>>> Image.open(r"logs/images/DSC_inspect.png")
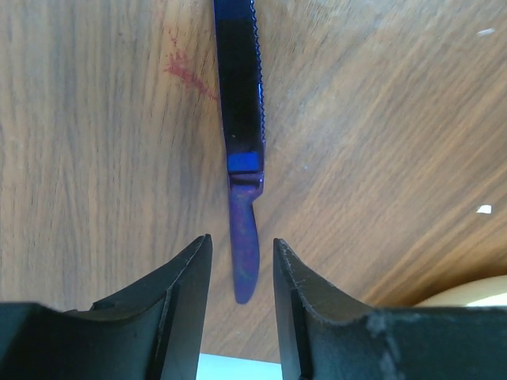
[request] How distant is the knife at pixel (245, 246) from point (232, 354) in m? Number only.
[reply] 0.150
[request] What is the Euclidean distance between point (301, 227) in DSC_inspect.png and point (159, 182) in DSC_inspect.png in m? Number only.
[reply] 0.086
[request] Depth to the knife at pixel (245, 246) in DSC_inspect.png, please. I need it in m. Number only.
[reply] 0.188
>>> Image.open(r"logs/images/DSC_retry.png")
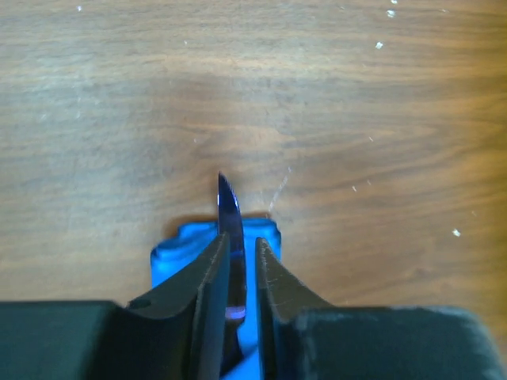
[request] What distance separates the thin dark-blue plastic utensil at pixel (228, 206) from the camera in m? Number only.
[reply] 0.209
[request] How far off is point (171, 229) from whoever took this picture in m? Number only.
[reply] 0.215
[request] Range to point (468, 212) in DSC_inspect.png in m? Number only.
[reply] 0.189
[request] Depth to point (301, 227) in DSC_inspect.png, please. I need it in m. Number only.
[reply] 0.188
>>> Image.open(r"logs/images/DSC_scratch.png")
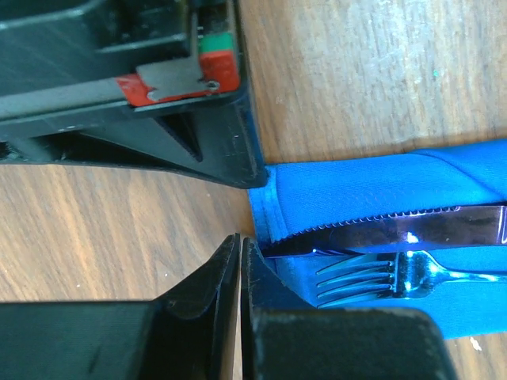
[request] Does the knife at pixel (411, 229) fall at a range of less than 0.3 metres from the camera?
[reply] yes
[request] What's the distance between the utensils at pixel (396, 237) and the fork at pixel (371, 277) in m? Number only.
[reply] 0.025
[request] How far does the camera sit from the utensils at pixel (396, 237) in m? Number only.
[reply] 0.129
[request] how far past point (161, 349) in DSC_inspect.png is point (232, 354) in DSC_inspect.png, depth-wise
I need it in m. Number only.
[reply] 0.214
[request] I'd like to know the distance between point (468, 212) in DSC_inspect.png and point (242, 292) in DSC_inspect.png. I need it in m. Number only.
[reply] 0.156
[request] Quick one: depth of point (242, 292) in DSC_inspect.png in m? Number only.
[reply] 0.219
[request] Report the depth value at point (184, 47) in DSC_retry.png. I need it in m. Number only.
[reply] 0.183
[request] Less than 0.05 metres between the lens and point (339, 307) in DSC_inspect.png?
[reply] no
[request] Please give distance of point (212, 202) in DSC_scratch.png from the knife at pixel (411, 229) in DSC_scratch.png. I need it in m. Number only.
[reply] 0.091
